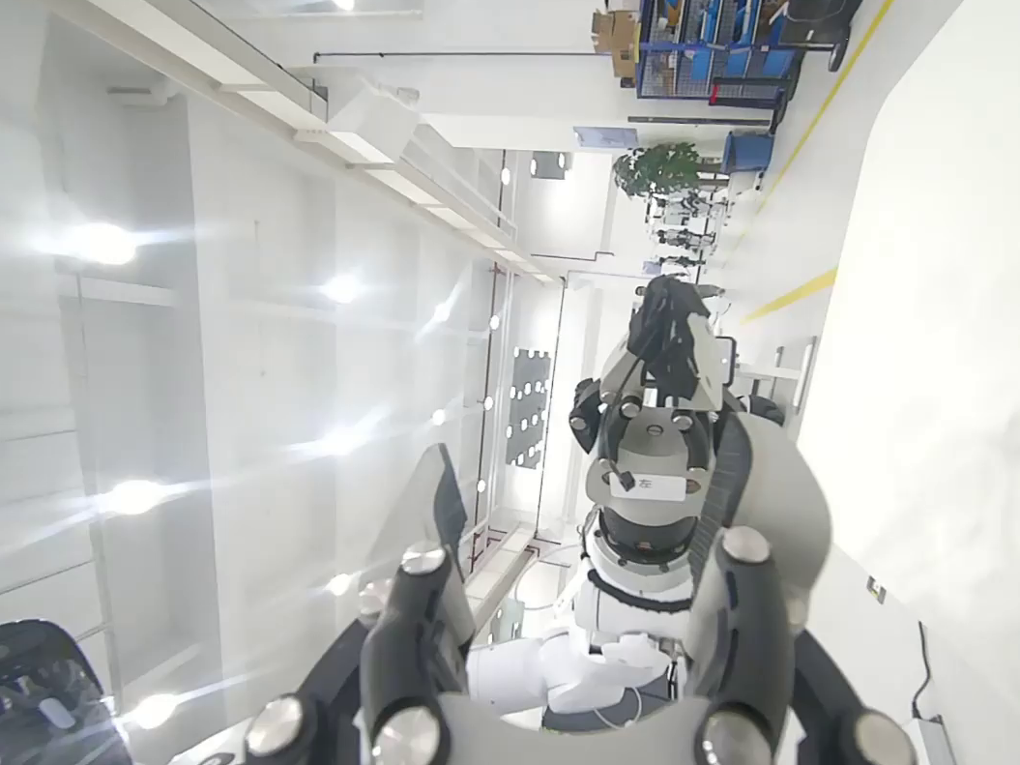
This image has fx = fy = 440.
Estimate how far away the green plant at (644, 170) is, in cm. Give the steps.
Actual size ≈ 100.3 cm
Edge pixels: (614, 176), (699, 162)
Apparent size = √((699 − 614)² + (176 − 162)²) = 86 px
Distance = focal length × actual size ÷ apparent size = 440 × 100.3 ÷ 86 = 513.2 cm
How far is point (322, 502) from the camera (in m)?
4.85
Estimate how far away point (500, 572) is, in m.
6.96
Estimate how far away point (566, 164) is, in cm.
682.9
